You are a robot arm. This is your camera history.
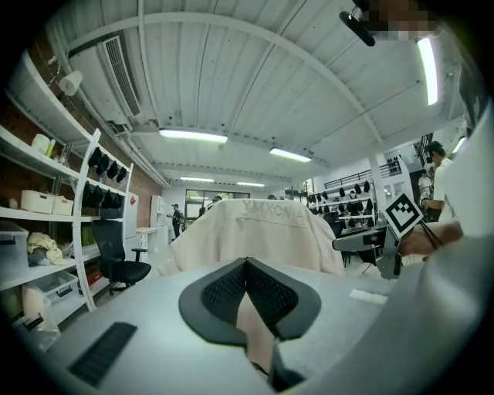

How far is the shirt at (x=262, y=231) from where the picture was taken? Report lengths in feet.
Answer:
Maybe 0.8 feet.
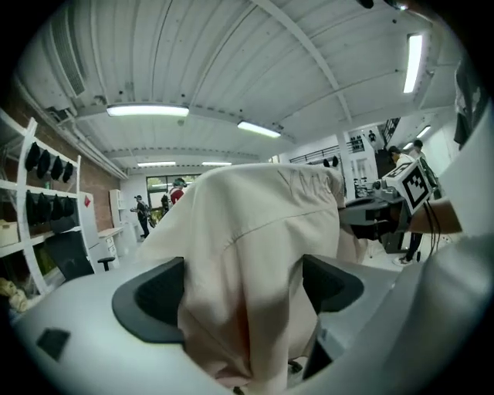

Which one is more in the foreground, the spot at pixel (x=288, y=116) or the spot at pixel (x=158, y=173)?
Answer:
The spot at pixel (x=288, y=116) is closer to the camera.
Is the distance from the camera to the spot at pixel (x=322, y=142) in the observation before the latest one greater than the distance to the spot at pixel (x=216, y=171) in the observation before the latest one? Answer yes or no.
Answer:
no
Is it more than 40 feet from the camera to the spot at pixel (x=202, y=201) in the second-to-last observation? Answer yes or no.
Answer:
no
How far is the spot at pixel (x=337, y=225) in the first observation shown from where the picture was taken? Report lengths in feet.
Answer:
Estimated at 5.4 feet.
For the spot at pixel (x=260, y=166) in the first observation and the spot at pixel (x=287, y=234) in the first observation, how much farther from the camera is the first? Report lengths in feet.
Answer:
12.6 feet.
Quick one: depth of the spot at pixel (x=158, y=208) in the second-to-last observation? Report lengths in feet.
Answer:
That's 12.4 feet.
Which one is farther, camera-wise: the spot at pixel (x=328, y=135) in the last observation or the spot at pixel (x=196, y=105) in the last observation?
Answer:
The spot at pixel (x=328, y=135) in the last observation sits farther back.
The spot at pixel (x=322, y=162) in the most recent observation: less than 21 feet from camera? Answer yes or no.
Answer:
yes
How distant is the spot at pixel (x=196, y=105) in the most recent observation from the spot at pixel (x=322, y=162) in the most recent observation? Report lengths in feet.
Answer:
Best guess: 11.0 feet.
